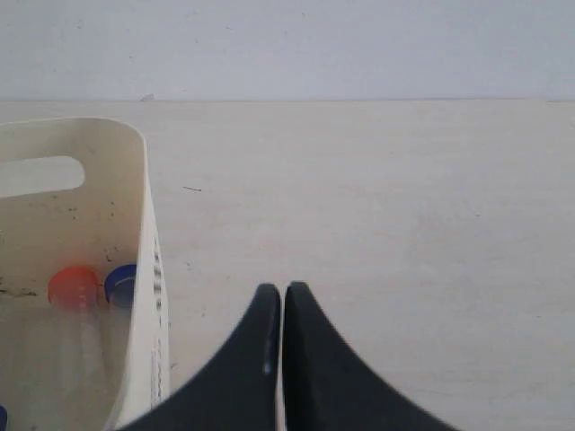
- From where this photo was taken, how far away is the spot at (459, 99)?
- Roughly 64.4 centimetres.
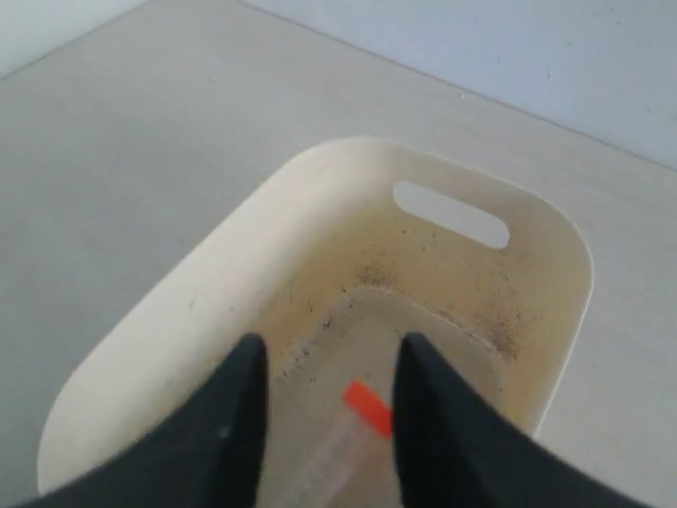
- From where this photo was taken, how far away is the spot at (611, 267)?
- Roughly 39.3 centimetres.
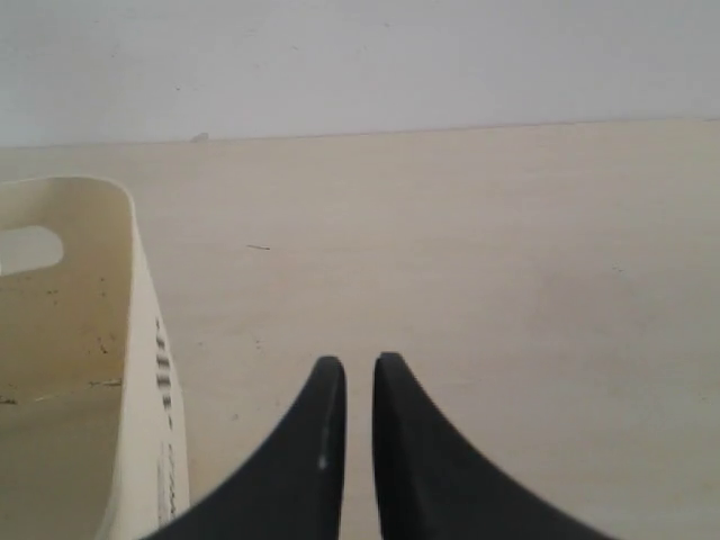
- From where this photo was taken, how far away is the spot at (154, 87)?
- Roughly 63.3 centimetres.
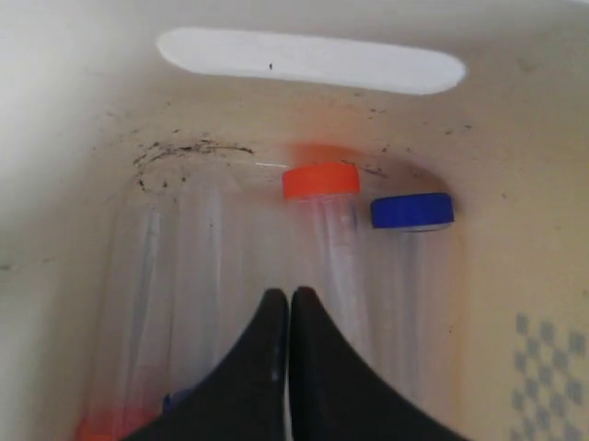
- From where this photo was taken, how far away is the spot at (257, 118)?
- Roughly 17.3 centimetres.
